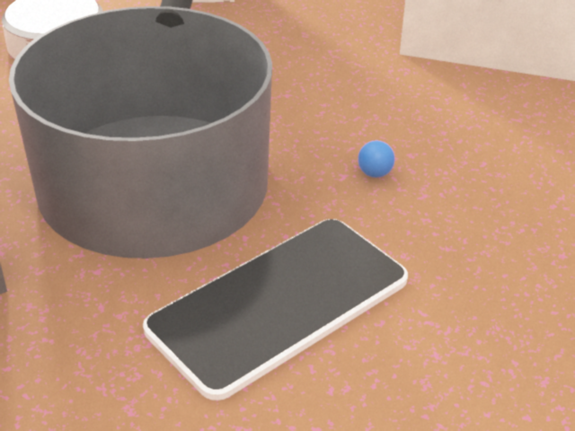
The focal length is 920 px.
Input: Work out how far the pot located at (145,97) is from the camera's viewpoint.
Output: About 28 in.
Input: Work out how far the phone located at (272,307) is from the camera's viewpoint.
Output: About 22 in.
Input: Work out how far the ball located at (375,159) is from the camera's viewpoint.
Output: About 26 in.
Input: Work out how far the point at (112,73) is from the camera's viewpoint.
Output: About 27 in.
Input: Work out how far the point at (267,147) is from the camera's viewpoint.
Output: About 25 in.
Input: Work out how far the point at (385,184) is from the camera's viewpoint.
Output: About 26 in.
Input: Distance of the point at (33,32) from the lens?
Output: About 30 in.
